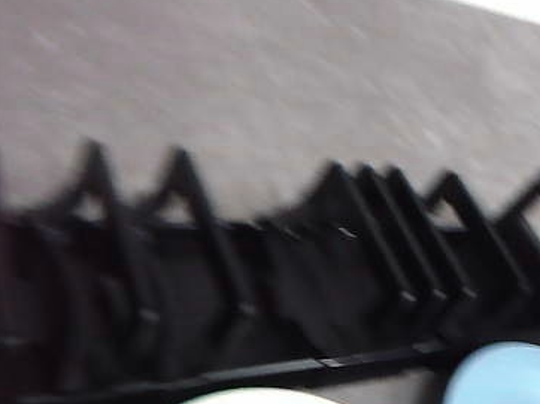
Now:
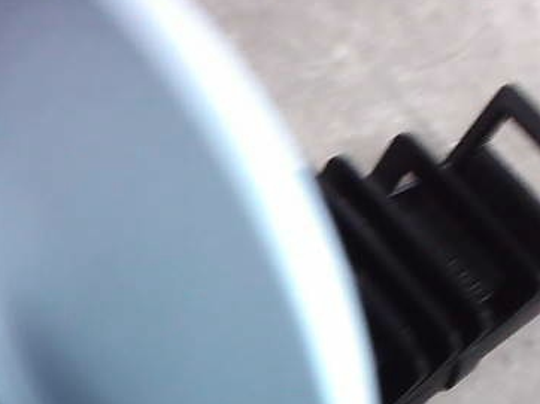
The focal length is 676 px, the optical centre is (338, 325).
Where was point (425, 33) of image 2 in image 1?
[506, 145]
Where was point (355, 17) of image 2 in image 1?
[451, 119]
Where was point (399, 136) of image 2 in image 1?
[447, 171]
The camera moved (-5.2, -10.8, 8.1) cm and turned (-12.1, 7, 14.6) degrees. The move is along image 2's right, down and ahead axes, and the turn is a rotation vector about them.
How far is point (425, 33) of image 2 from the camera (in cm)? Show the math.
Match in image 1: (506, 145)
Lens distortion: small
Without the rotation = (506, 145) rotated by (12.1, -7, -14.6) degrees = (359, -43)
Shift in y = -43 - 33 = -76 px
Pixels from centre = -43 - 325 = -368 px
Depth = (focal length * move down - pixels from centre * move ahead) / shift = (676 * (-10.8) - (-368) * 8.1) / (-76) = (-7300.8 - (-2980.8)) / (-76) = -4320 / (-76) = 56.8 cm
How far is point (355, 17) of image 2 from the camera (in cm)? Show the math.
Match in image 1: (451, 119)
Lens distortion: small
Without the rotation = (451, 119) rotated by (12.1, -7, -14.6) degrees = (295, -60)
Shift in y = -60 - 17 = -77 px
Pixels from centre = -60 - 325 = -385 px
Depth = (focal length * move down - pixels from centre * move ahead) / shift = (676 * (-10.8) - (-385) * 8.1) / (-77) = (-7300.8 - (-3118.5)) / (-77) = -4182.3 / (-77) = 54.3 cm
